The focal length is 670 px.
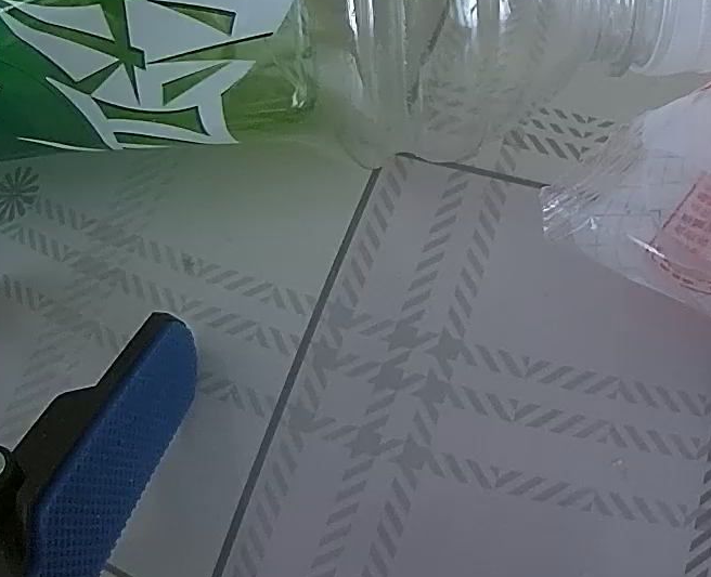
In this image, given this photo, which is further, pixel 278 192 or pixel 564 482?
pixel 278 192

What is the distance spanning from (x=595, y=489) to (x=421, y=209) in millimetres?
66

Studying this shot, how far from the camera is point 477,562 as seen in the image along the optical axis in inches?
4.33

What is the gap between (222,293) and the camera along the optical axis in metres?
0.138

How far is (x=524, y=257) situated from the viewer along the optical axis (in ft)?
0.431

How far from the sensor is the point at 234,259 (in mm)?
141

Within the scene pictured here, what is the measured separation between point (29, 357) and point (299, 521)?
70 mm

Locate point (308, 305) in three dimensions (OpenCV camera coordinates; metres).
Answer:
(-0.009, 0.004, 0.134)

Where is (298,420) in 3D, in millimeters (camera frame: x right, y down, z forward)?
(-11, 25, 125)

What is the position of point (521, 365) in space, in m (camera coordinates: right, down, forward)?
(0.030, 0.015, 0.123)

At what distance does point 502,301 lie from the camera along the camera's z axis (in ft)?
0.422

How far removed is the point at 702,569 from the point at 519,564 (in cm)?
3.3

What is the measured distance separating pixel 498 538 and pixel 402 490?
0.061 ft

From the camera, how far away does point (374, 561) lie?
0.370 feet

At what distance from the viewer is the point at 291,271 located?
0.453 ft

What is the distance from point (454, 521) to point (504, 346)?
0.034 meters

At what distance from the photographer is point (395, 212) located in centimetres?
13.9

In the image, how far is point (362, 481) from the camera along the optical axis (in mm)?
119

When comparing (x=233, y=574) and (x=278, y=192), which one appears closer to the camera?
(x=233, y=574)

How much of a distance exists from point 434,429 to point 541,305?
32 mm
